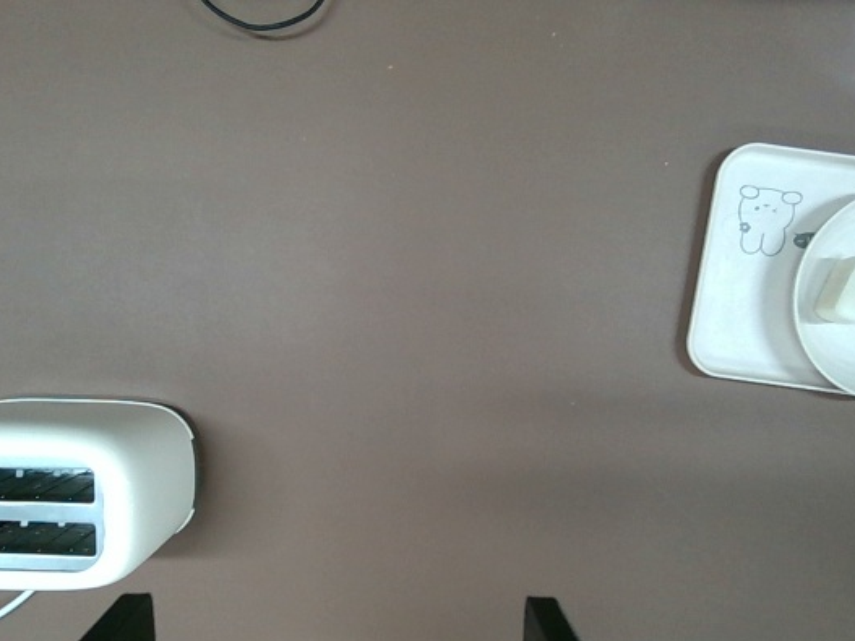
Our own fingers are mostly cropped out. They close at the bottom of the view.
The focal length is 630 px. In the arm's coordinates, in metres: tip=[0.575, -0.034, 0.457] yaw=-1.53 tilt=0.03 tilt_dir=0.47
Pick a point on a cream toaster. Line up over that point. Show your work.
Cream toaster: at (25, 505)
Spot straight below the gripper: (373, 428)
Gap right in the image ≈ -0.276 m
Gap up in the image ≈ -0.040 m
Image right, in the arm's axes = (cos(yaw), sin(yaw)) = (cos(-1.53), sin(-1.53)) = (0.041, -0.999)
Image up, in the arm's axes = (-sin(yaw), cos(yaw)) = (0.999, 0.041)
Move = gap right × image right + gap up × image up = -0.276 × (0.041, -0.999) + (-0.040) × (0.999, 0.041) = (-0.051, 0.274) m
New position = tip + move = (0.575, -0.034) + (-0.051, 0.274) = (0.524, 0.240) m
Length of the move = √((-0.051)² + 0.274²) = 0.279 m
Already lined up (within 0.02 m)? 0.279 ≥ 0.02, so no
